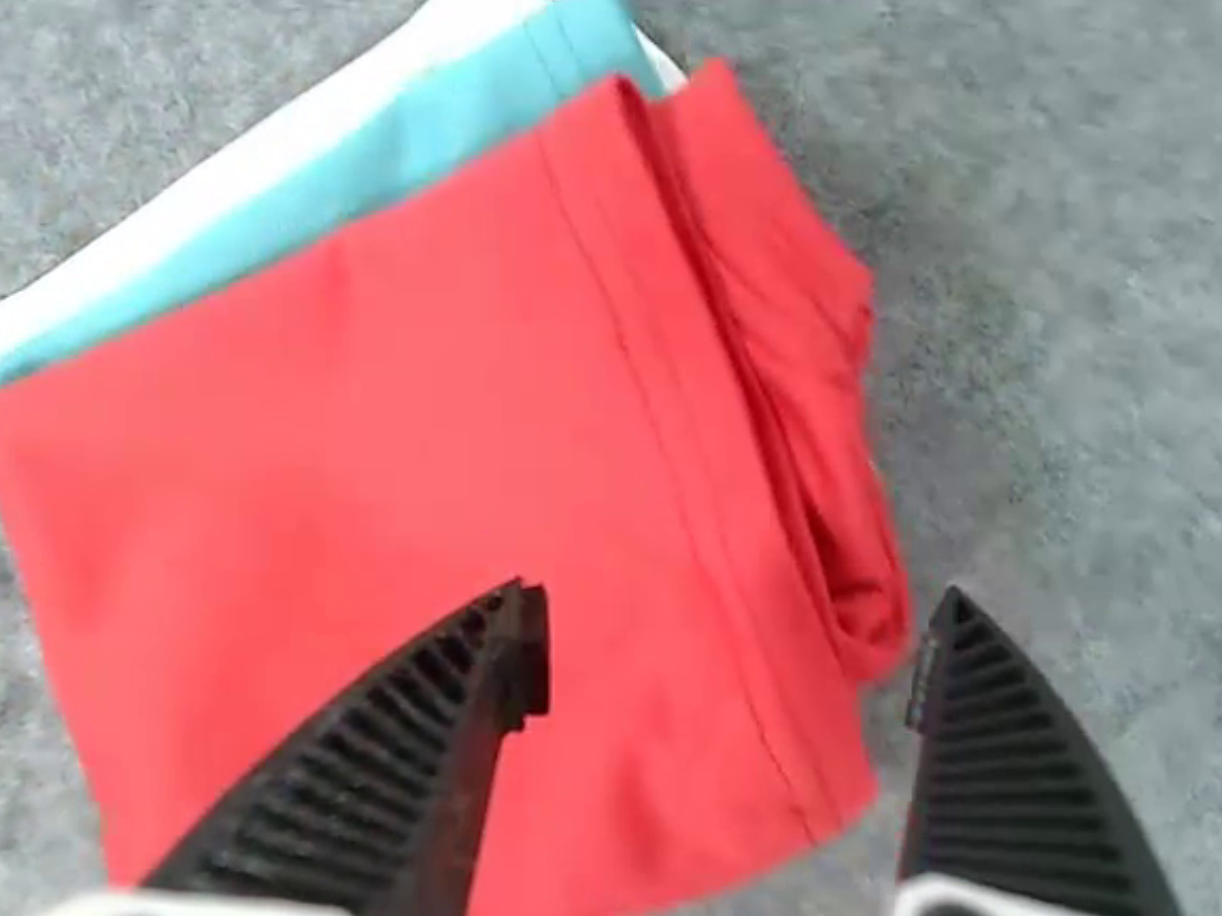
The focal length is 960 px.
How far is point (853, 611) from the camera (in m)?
0.193
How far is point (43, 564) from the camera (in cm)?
21.0
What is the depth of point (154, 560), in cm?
20.8
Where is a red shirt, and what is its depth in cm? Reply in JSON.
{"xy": [392, 538], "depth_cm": 20.3}
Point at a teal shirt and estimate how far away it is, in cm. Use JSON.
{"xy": [349, 164], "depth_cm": 21.3}
